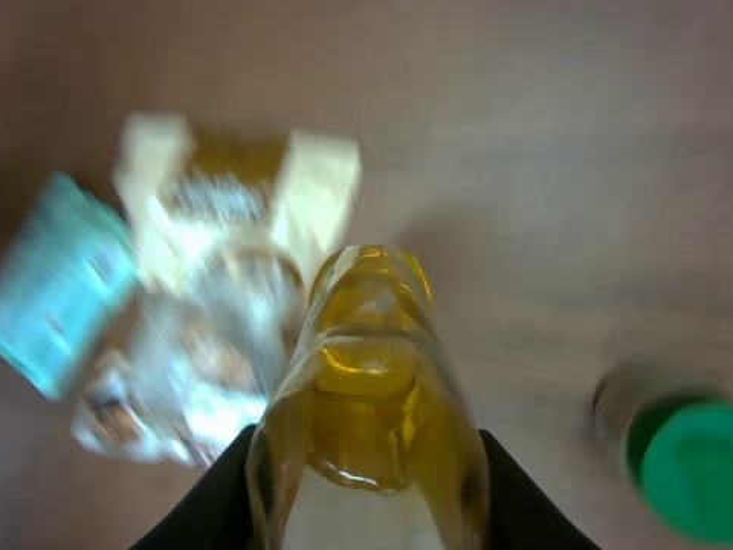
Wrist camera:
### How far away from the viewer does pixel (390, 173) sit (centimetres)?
Around 32 centimetres.

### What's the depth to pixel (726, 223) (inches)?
Somewhere near 11 inches.

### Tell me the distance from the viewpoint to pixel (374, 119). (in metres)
Approximately 0.31 metres.

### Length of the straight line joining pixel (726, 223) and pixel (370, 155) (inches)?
It's about 9 inches.

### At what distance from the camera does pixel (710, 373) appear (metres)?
0.29 metres or so.

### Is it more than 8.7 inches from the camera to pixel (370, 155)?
yes

